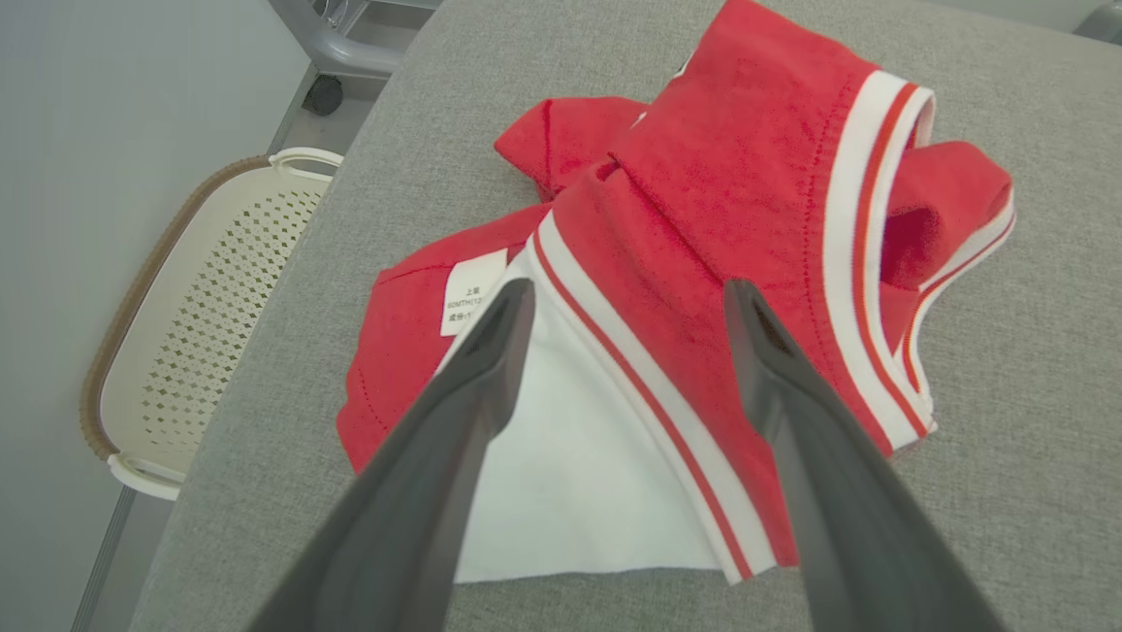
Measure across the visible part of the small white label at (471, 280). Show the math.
Actual span ≈ 3.4 cm
Opposite edges: (440, 330), (489, 253)
Span in the image = √((489 − 440)² + (330 − 253)²) = 91 px
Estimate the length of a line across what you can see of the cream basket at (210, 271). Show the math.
Actual span ≈ 30.6 cm
Opposite edges: (112, 474), (267, 156)
Span in the image = √((267 − 112)² + (474 − 156)²) = 354 px
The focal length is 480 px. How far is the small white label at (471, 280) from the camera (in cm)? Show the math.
Depth = focal length × actual span / span in the image = 480 × 3.4 / 91 = 17.9 cm
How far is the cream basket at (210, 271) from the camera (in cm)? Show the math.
Depth = focal length × actual span / span in the image = 480 × 30.6 / 354 = 41.5 cm
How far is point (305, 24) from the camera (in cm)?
57.6
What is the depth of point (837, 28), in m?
0.264
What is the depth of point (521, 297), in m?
0.096
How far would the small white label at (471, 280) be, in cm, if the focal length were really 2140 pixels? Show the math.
Depth = focal length × actual span / span in the image = 2140 × 3.4 / 91 = 80.0 cm
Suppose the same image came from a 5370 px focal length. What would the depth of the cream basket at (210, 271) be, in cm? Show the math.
Depth = focal length × actual span / span in the image = 5370 × 30.6 / 354 = 464.2 cm
